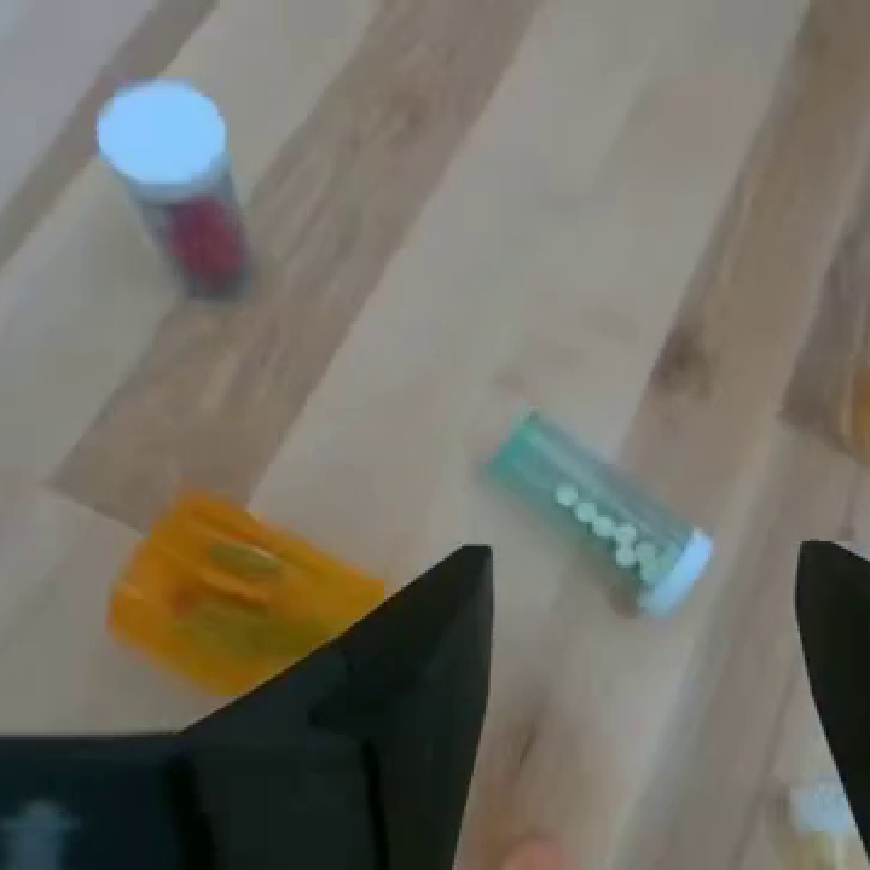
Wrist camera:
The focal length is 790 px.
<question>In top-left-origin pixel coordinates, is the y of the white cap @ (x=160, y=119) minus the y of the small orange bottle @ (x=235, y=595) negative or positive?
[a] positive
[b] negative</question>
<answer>b</answer>
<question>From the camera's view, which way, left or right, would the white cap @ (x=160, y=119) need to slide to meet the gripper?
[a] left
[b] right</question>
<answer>b</answer>
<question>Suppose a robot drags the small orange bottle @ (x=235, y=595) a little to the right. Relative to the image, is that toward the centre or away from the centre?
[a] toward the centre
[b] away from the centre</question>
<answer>a</answer>
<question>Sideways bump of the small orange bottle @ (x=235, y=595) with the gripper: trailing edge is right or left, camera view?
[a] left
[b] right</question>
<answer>b</answer>
